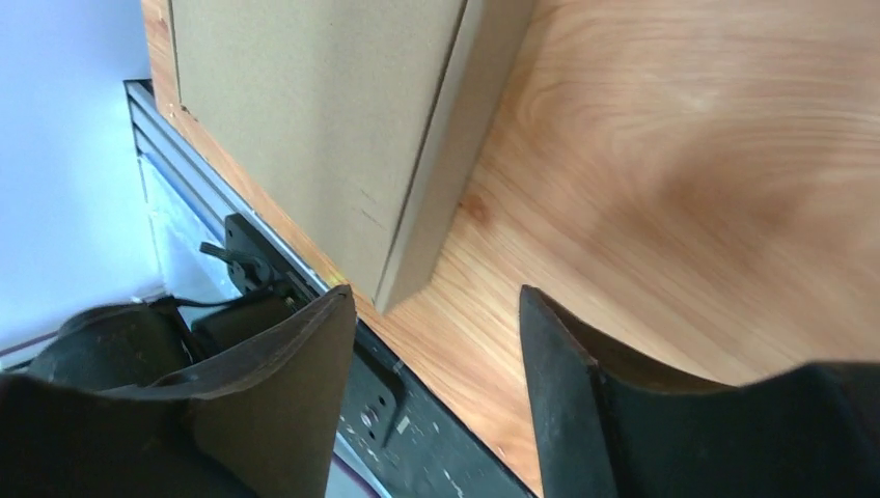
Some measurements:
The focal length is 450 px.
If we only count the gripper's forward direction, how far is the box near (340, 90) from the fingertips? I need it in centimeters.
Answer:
Approx. 6.9cm
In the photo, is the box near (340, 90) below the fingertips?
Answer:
No
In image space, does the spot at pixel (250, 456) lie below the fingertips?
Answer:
Yes
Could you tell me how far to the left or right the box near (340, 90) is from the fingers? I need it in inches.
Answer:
1.2in to the left
